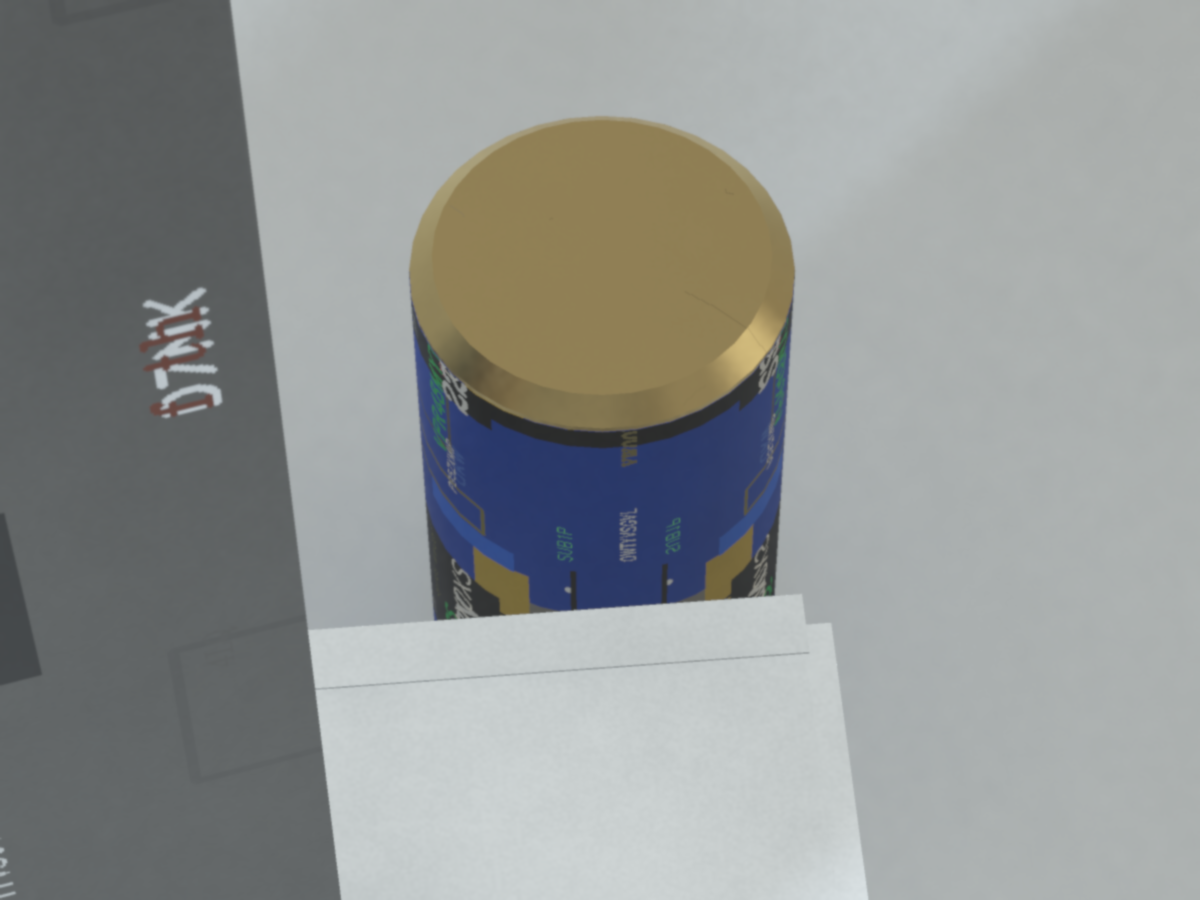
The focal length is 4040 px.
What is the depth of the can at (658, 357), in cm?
70.2
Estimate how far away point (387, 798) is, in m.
0.534
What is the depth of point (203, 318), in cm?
33.1
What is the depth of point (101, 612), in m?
0.363
